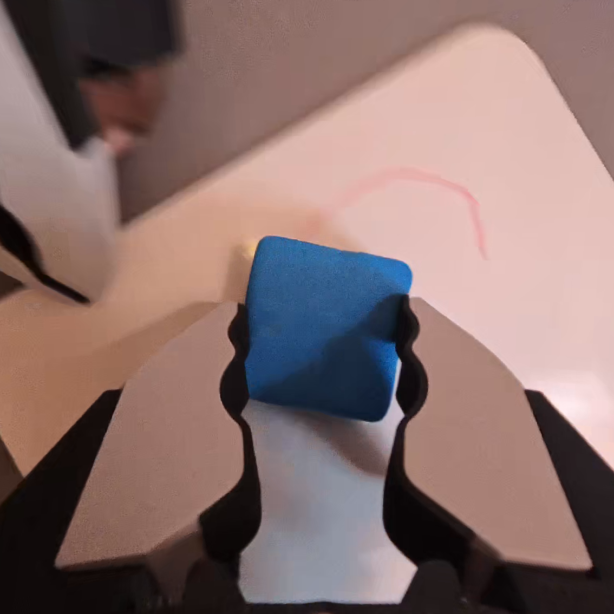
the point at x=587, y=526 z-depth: 6 centimetres
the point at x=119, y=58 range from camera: 11 centimetres
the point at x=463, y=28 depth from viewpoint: 17 centimetres
